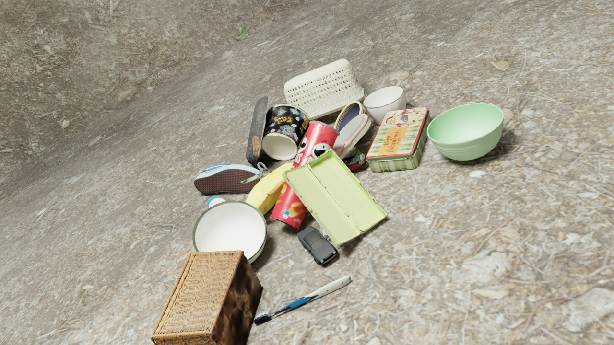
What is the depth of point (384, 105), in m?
1.151
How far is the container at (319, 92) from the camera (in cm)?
134.1
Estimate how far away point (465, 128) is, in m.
0.878
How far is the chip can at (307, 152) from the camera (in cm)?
96.1
